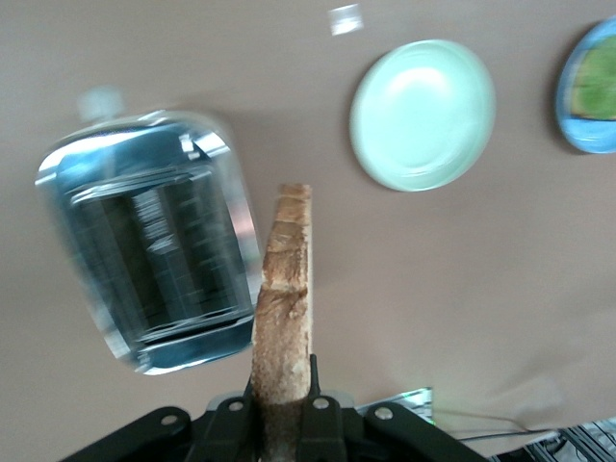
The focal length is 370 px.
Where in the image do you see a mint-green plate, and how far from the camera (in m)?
(423, 115), 0.525 m

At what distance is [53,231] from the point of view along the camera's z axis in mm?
482

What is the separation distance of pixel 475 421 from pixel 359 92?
0.71m

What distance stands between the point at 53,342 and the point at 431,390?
656 mm

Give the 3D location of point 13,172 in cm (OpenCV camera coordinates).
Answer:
(-36.2, -7.6, 45.0)

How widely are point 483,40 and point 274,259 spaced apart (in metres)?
0.53

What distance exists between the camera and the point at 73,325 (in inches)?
20.95

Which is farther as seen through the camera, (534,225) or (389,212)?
(534,225)

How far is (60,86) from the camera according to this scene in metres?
0.43

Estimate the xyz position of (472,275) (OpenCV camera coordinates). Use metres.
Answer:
(0.281, 0.071, 0.649)

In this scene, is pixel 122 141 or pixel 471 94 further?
pixel 471 94

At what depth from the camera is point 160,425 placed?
0.10m

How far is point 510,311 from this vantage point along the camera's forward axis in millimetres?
697

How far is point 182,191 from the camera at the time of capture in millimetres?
342

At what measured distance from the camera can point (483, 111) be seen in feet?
1.74

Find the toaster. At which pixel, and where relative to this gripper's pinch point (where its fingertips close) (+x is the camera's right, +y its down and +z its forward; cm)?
[154, 260], offset (-13.4, -3.9, 17.9)

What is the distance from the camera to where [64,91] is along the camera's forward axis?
43.3 centimetres

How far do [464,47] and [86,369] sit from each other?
2.372 ft
